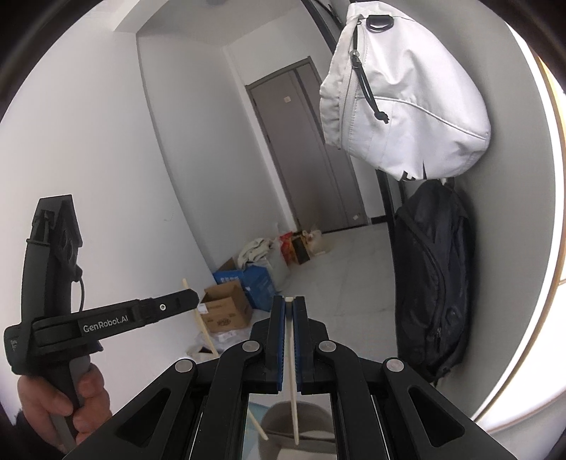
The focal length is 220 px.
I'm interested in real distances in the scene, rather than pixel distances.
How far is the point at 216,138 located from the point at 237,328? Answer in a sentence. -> The straight-line distance between the point at 216,138 and the point at 237,328 is 1.50 m.
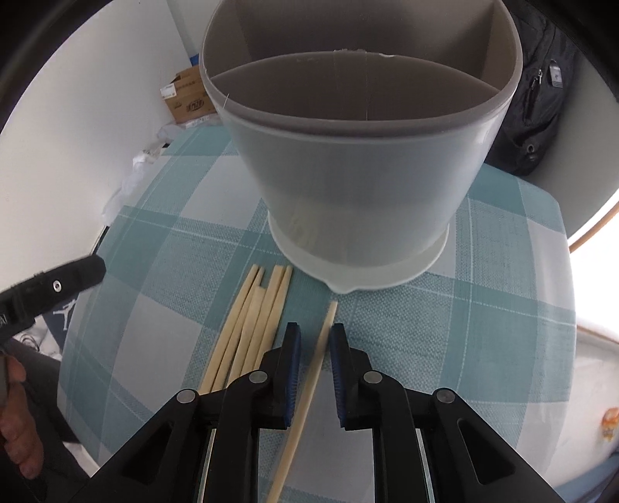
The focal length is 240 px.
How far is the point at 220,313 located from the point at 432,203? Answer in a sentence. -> The straight-line distance between the point at 220,313 and the point at 432,203 is 0.13 m.
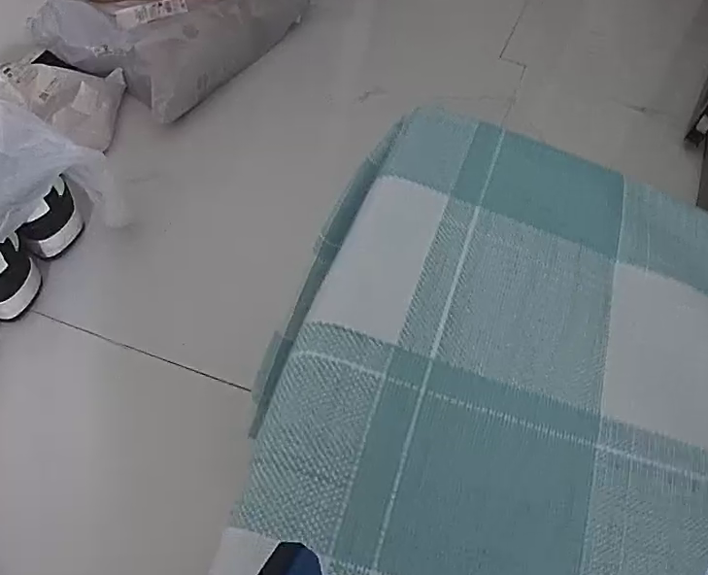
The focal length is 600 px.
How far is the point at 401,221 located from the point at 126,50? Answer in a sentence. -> The straight-line distance between the point at 401,221 and the point at 126,50 is 0.79 m.
